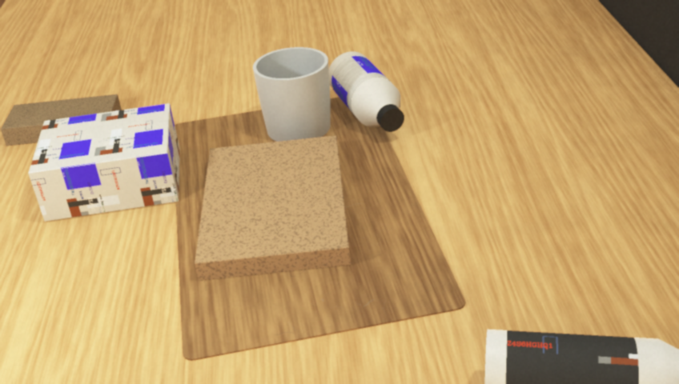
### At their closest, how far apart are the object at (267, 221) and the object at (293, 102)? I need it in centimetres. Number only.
2.5

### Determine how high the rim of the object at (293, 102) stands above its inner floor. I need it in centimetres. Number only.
8.6

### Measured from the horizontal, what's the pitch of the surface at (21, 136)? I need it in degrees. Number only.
90

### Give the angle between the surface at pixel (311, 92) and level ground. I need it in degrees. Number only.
87

